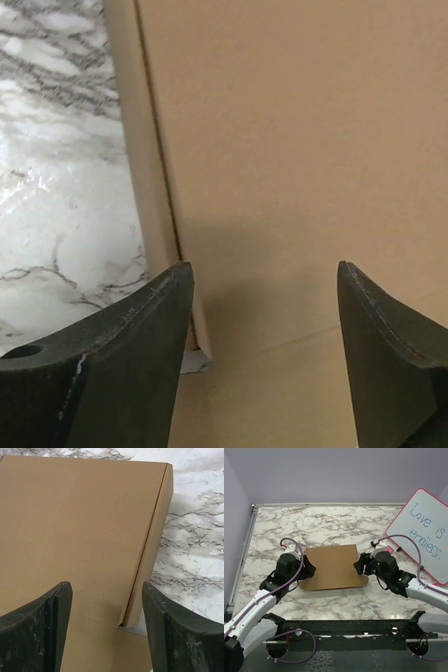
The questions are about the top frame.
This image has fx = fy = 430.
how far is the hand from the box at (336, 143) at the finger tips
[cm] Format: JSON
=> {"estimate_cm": 8.2}
